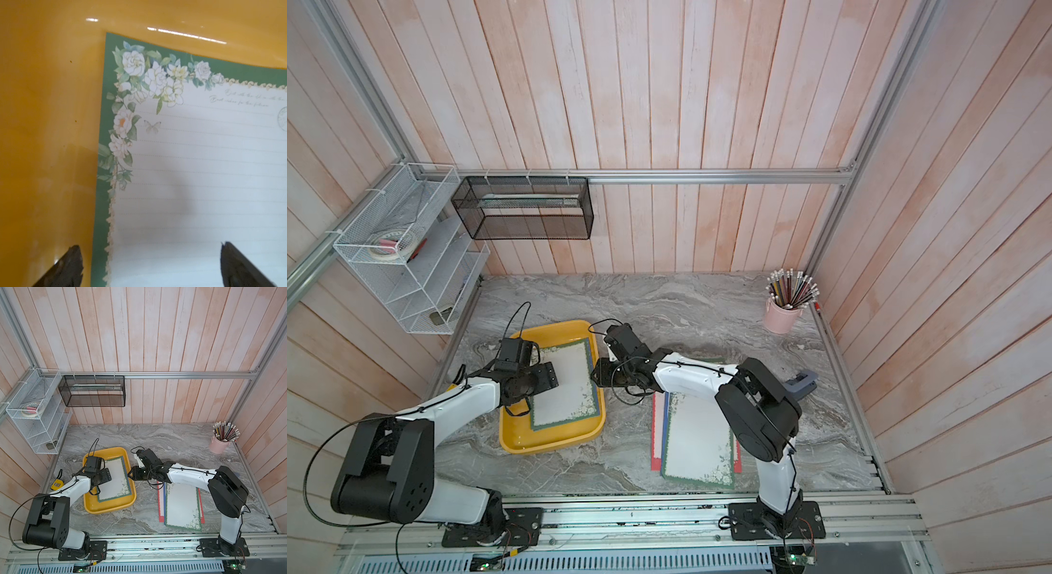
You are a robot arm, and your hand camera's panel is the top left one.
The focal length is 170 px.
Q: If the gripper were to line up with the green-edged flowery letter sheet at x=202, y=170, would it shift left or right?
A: Right.
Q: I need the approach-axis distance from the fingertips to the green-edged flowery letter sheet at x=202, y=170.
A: 38mm.
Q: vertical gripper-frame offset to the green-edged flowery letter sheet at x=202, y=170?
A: Up by 26mm.
